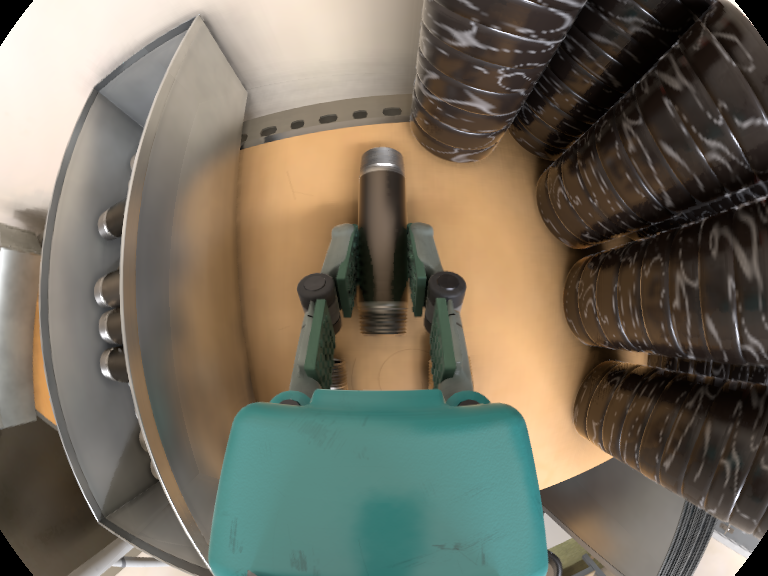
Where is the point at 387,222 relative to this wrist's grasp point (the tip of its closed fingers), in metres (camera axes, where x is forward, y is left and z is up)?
(-0.004, -0.002, 0.018)

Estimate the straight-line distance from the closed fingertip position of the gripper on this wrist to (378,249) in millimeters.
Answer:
7

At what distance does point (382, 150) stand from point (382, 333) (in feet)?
0.318

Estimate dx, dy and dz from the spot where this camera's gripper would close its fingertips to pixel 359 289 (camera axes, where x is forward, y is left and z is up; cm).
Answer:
(0.0, 1.2, -1.5)

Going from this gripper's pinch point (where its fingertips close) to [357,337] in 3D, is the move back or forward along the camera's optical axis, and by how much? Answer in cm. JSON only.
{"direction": "forward", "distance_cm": 3.1}

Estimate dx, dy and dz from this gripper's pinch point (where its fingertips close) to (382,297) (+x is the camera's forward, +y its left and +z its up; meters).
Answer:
(-0.007, 0.000, -0.019)

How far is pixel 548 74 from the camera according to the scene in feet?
0.351

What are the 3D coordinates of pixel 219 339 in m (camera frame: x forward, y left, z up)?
(0.137, 0.095, -0.030)

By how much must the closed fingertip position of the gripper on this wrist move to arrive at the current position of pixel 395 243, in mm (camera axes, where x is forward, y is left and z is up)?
(-3, -6, 7)

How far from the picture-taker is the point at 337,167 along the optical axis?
0.579 ft

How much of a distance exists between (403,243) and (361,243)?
0.069 ft

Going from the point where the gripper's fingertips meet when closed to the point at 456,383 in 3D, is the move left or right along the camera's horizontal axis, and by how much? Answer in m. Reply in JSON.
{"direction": "right", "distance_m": 0.023}

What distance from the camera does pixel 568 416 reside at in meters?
0.159

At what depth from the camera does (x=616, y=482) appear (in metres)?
0.174

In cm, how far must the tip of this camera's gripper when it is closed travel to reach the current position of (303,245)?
6.5

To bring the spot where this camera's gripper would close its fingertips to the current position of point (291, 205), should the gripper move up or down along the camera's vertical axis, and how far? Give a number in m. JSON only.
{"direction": "up", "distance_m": 0.042}

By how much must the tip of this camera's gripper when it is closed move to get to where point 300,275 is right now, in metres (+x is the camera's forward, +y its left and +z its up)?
(0.035, 0.053, -0.007)

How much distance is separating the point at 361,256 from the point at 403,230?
25 millimetres

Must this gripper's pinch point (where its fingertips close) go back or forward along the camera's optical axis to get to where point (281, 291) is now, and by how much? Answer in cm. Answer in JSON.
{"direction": "forward", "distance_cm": 3.4}

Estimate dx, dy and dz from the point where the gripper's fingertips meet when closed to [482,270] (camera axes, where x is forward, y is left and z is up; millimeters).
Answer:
(33, -64, -3)
